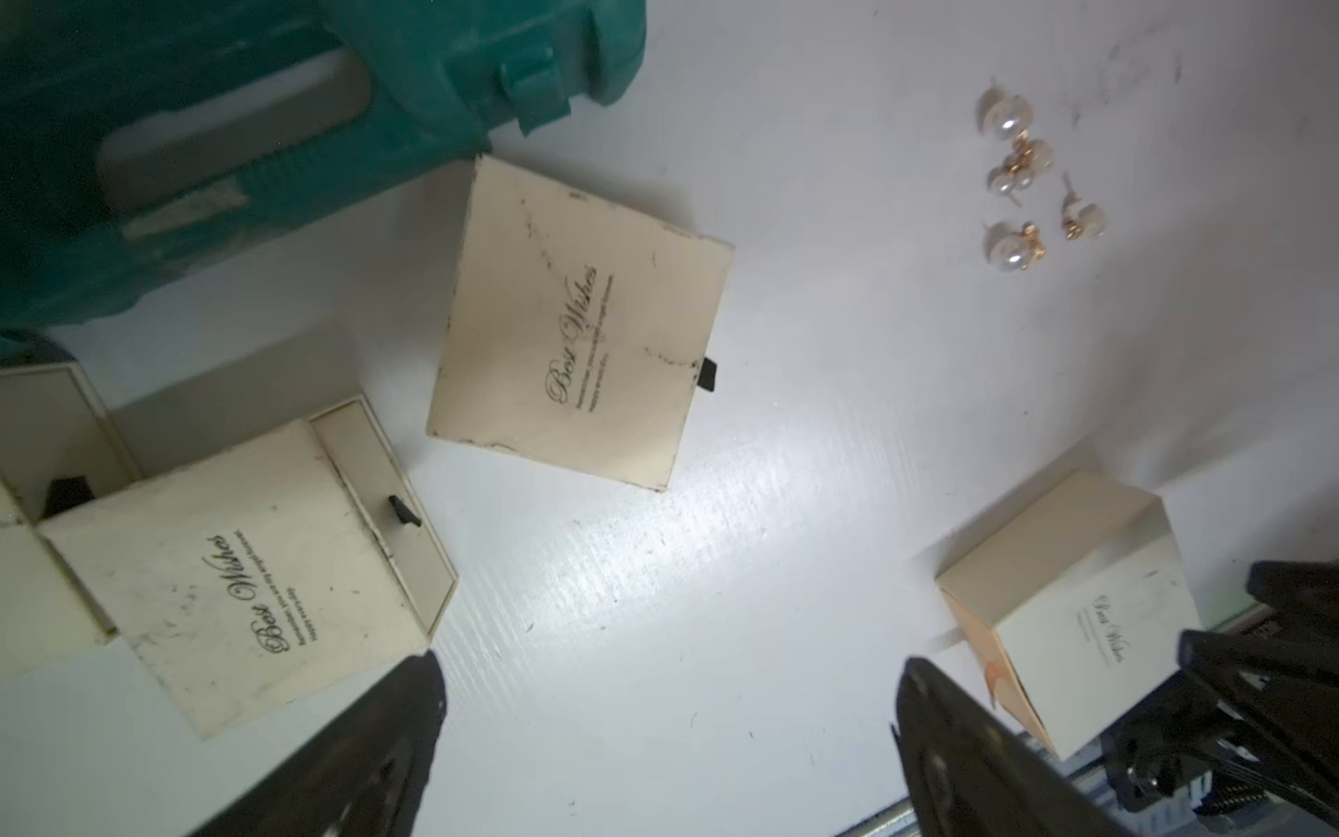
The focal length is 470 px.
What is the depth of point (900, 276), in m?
0.186
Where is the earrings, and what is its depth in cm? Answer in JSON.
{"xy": [1016, 183], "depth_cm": 18.2}
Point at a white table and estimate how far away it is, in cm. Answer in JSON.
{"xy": [723, 580], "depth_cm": 20.4}
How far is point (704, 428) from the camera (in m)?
0.187
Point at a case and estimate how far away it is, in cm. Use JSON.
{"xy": [580, 326], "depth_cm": 14.0}
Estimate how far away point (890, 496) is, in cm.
20.8
